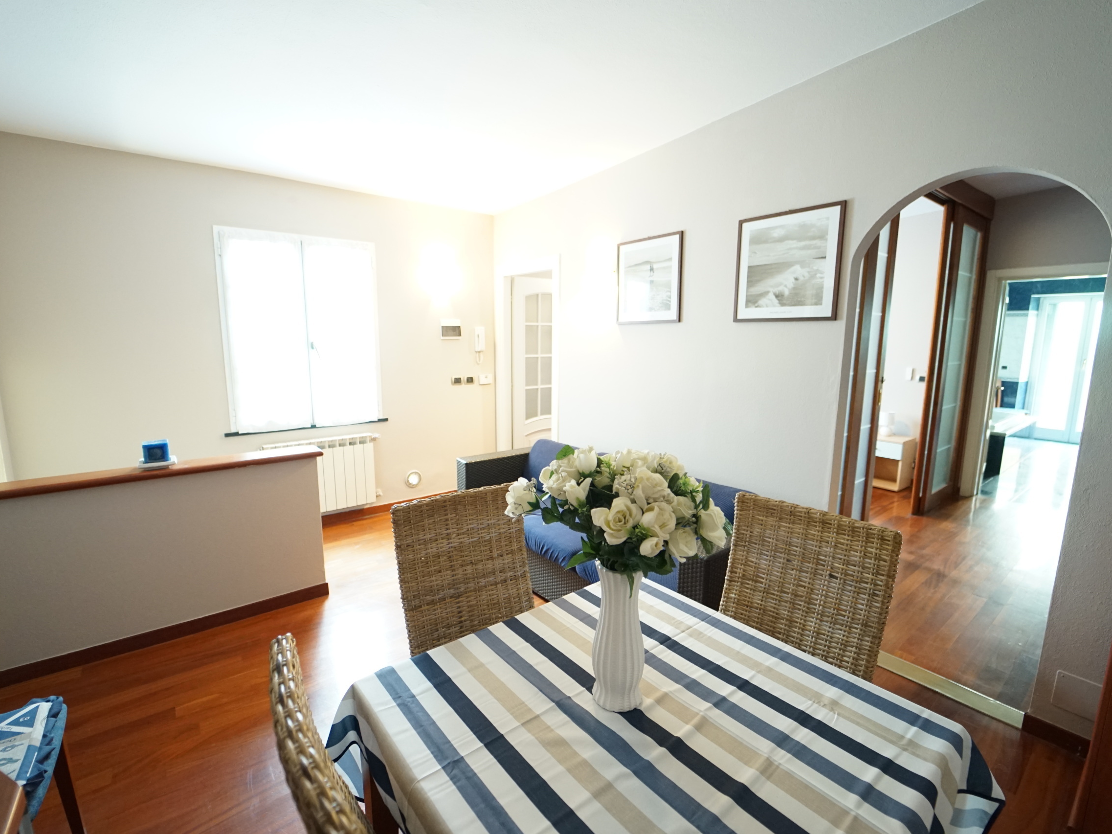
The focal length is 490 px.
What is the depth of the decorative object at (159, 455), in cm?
242.8
